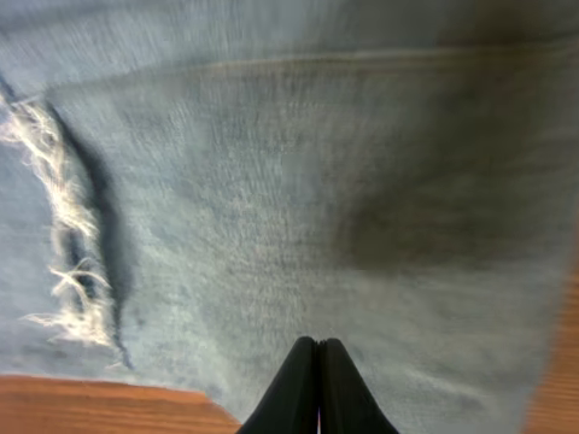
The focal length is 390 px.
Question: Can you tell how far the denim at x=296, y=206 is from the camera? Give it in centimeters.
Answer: 14.0 cm

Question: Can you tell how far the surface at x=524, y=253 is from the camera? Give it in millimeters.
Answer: 122 mm

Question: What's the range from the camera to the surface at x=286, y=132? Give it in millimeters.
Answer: 129 mm

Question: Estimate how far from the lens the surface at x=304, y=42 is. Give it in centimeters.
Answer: 11.6 cm

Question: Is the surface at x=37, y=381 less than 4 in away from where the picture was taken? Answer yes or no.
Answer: No

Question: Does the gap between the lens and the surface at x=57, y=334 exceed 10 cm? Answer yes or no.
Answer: Yes

